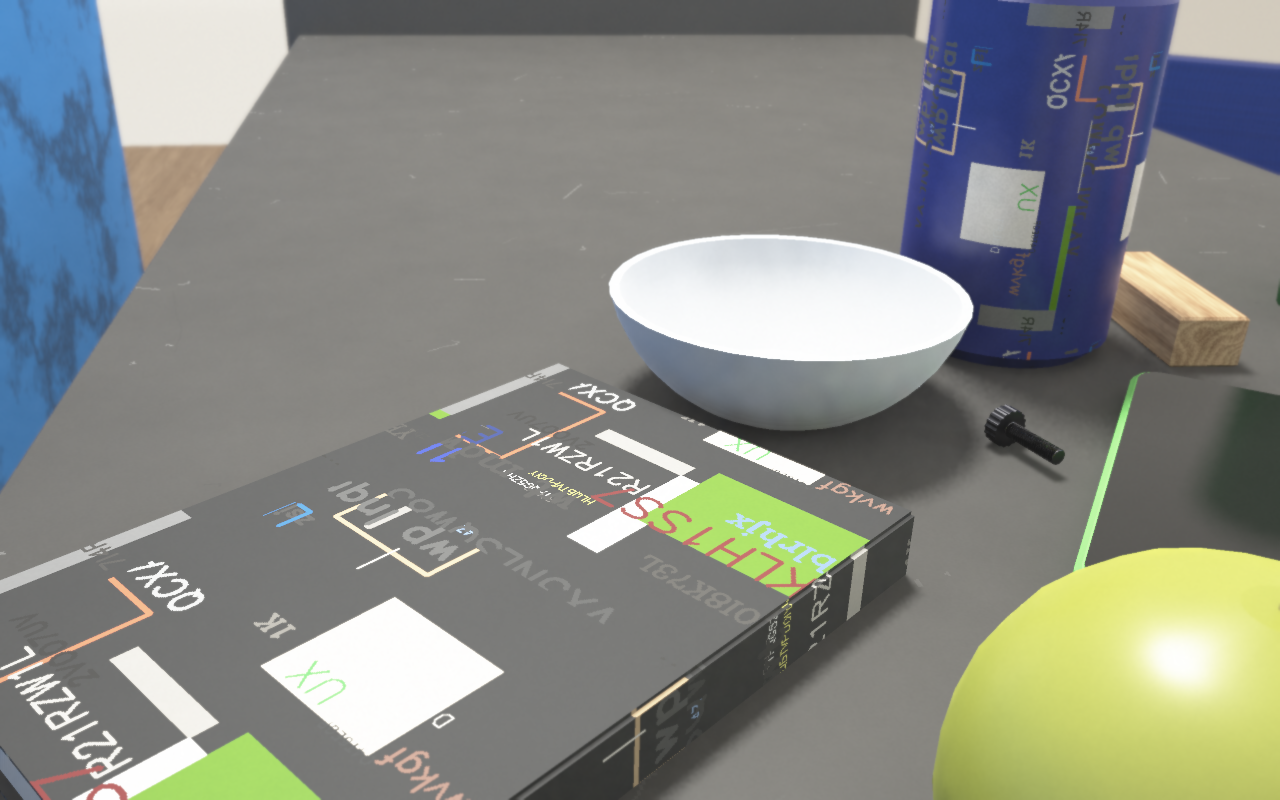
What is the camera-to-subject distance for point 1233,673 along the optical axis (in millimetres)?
136

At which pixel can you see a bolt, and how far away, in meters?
[1013, 431], 0.334 meters

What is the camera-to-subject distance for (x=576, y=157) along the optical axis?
2.146 feet

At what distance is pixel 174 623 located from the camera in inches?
8.84

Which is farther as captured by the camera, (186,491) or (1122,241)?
(1122,241)

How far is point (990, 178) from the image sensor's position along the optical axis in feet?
1.196

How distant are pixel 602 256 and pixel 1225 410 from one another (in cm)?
25.3

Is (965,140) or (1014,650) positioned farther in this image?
(965,140)

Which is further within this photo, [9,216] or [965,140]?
[9,216]

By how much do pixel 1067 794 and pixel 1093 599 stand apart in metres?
0.029

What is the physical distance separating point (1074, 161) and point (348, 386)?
0.796 feet

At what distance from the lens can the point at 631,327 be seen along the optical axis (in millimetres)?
331

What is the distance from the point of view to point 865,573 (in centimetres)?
25.9

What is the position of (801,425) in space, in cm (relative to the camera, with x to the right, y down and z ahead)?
(4.7, 0.7, 33.0)

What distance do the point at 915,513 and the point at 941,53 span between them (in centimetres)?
15.9

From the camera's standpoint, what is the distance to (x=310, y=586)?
237mm

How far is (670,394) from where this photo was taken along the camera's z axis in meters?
0.368

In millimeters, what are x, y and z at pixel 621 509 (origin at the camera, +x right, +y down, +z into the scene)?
(-4, 26, 268)
